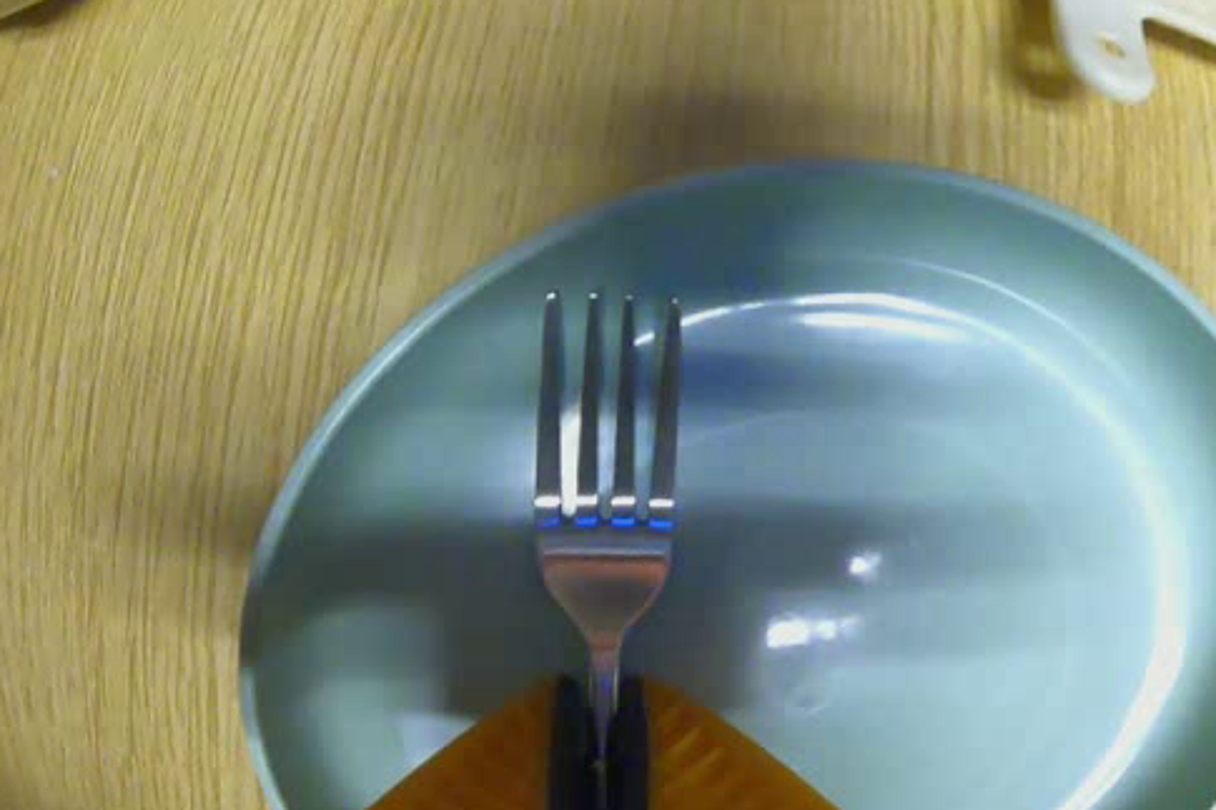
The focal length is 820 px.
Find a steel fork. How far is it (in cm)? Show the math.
Pixel: (600, 530)
Opposite edges: (535, 523), (673, 529)
Span in pixels = √((673 − 535)² + (529 − 523)²) = 138 px
Actual span ≈ 2.4 cm
Distance from the camera = focal length × actual span / span in pixels = 820 × 2.4 / 138 = 14.3 cm
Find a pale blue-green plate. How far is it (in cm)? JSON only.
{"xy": [979, 610], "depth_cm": 14.4}
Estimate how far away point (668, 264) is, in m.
0.138
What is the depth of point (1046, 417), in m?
0.142
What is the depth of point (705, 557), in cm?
14.7
